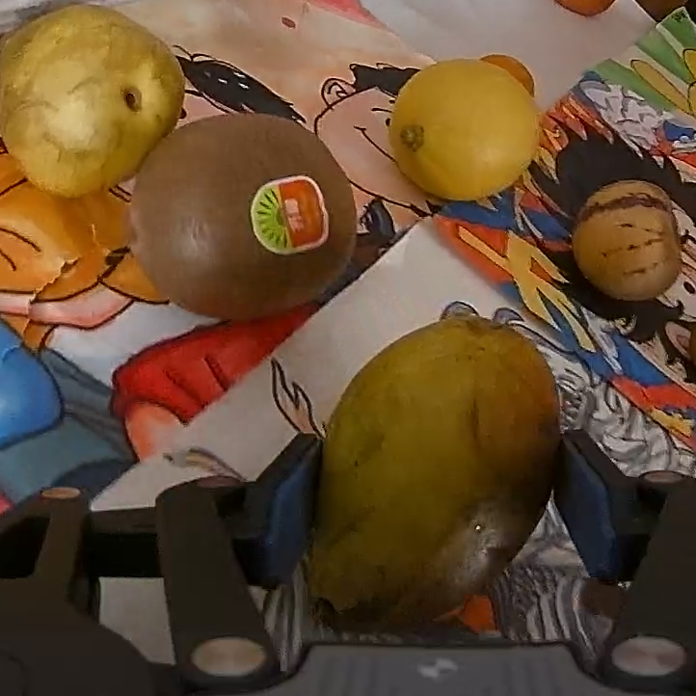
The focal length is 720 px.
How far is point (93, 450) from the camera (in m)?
0.141
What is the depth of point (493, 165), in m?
0.252
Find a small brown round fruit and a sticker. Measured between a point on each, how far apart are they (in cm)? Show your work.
Small brown round fruit: at (628, 235), depth ≈ 25.5 cm
Sticker: at (290, 222), depth ≈ 16.5 cm
Difference in the image plane ≈ 10.4 cm
Depth difference = 25.5 - 16.5 = 9.0 cm
Total distance = √(difference in the image plane² + depth difference²) = √(10.4² + 9.0²) = 13.8 cm
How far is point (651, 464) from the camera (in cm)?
22.3
